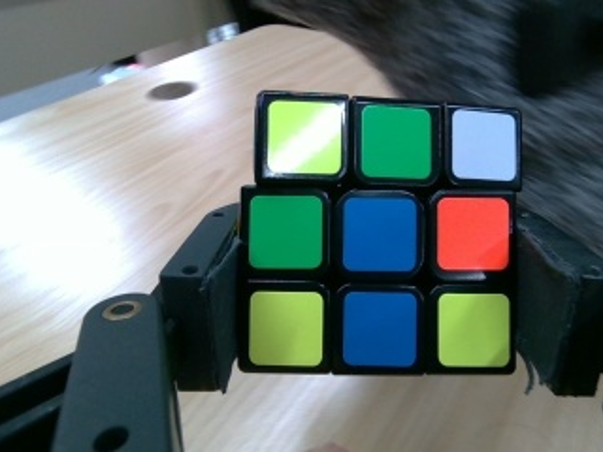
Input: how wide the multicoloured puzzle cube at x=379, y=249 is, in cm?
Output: roughly 6.0 centimetres
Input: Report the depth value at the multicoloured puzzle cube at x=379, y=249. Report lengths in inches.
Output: I'd estimate 3.5 inches.
